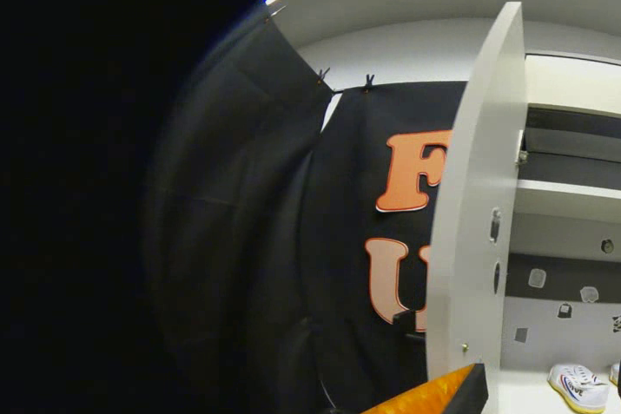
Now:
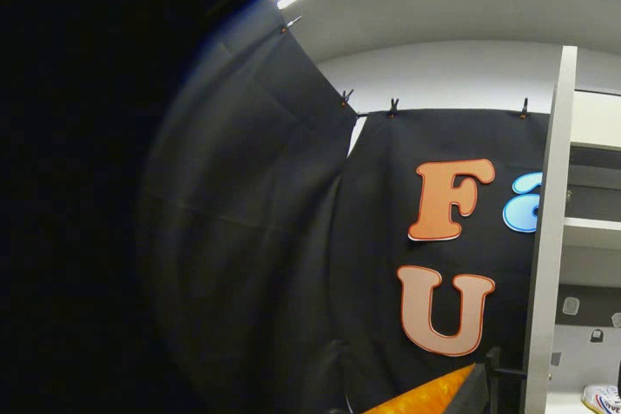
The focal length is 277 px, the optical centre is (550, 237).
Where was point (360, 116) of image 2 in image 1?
[335, 93]
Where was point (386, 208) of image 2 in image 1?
[356, 181]
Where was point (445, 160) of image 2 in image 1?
[416, 131]
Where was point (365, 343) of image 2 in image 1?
[335, 319]
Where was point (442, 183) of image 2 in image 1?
[411, 154]
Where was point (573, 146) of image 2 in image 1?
[532, 107]
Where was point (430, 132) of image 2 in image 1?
[403, 105]
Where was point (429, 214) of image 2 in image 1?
[397, 185]
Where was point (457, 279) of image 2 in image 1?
[423, 250]
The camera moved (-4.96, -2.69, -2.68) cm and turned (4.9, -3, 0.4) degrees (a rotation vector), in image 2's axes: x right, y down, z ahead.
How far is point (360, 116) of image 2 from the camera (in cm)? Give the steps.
In image 1: (335, 93)
Lens distortion: too large to triangulate
Depth by eye ~ 79.3 cm
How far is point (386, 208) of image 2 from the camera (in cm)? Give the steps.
In image 1: (356, 181)
Lens distortion: too large to triangulate
Depth by eye ~ 77.4 cm
